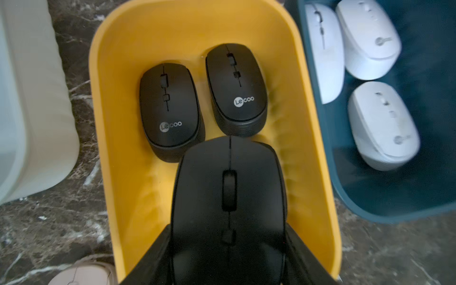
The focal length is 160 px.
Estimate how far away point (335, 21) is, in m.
0.181
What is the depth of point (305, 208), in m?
0.147
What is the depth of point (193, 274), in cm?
6.6
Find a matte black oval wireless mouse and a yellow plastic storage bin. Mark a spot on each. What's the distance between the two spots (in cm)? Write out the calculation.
Matte black oval wireless mouse: at (228, 214), depth ~ 7.1 cm
Yellow plastic storage bin: at (152, 32), depth ~ 13.9 cm
Difference across the image ~ 13.6 cm
Depth difference = 13.9 - 7.1 = 6.8 cm
Total distance = sqrt(difference across the image**2 + depth difference**2) = sqrt(13.6**2 + 6.8**2) = 15.2 cm
